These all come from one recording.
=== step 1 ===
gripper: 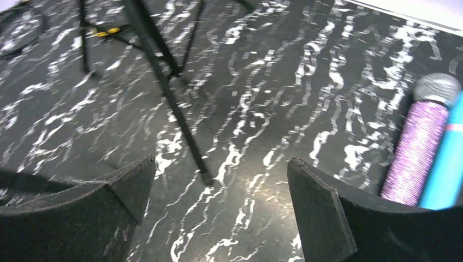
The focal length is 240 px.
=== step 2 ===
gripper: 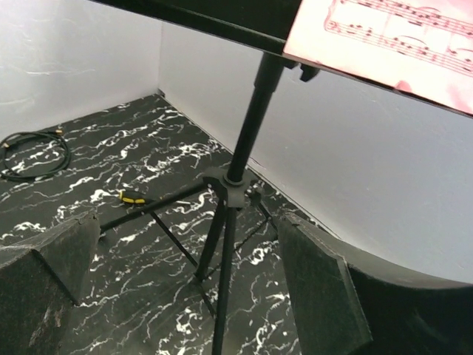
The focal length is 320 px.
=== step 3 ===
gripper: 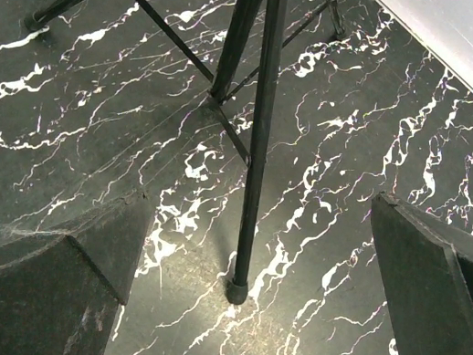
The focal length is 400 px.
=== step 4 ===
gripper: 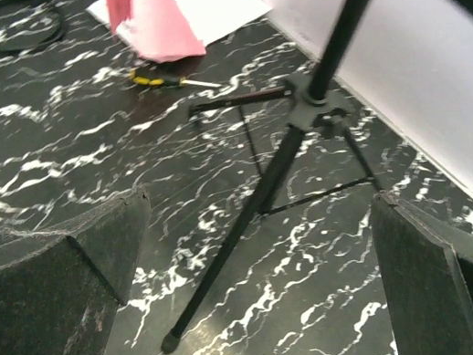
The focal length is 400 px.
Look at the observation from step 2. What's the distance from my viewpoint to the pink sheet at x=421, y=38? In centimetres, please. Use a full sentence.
Along the camera's viewing axis, the pink sheet at x=421, y=38 is 18.9 centimetres out.
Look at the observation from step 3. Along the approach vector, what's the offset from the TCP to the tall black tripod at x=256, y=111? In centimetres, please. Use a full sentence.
Along the tool axis, the tall black tripod at x=256, y=111 sits beyond the tool tip by 11.6 centimetres.
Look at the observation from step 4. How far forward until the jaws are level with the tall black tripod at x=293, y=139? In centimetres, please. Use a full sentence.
The forward distance from the fingertips along the gripper's pointing direction to the tall black tripod at x=293, y=139 is 16.3 centimetres.
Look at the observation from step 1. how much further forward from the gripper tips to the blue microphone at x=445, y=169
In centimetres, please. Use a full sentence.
The approach-axis offset between the TCP and the blue microphone at x=445, y=169 is 7.7 centimetres.
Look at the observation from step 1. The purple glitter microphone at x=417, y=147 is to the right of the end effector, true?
Yes
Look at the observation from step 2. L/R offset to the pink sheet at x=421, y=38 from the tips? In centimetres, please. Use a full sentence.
The horizontal offset in the image from the tool tip to the pink sheet at x=421, y=38 is 13.9 centimetres right.
